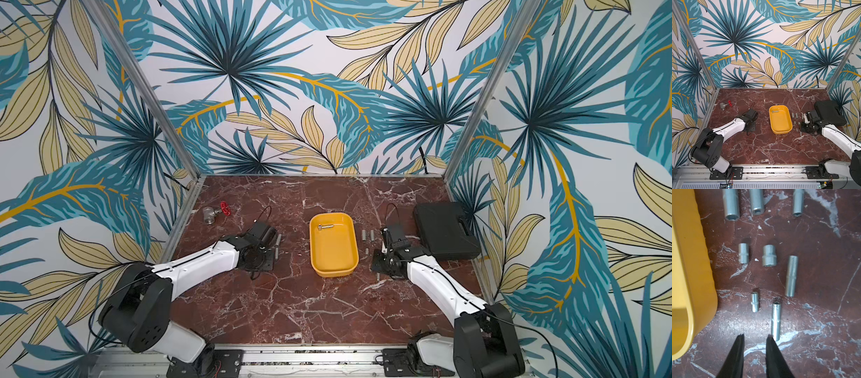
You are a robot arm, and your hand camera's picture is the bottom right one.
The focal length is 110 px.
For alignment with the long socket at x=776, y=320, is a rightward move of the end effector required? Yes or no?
Yes
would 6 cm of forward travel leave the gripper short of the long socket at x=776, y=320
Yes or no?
No
